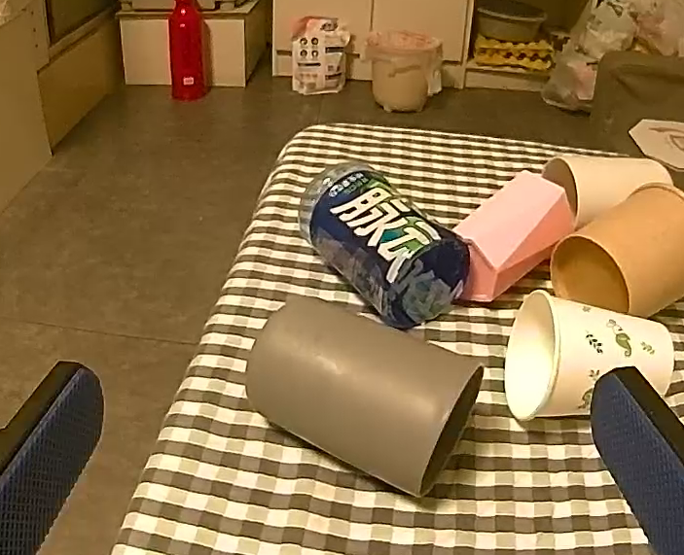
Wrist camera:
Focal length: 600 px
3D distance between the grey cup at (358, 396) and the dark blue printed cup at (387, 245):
11.5cm
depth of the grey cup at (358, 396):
26.2cm
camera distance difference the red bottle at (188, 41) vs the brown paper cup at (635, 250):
149.3cm
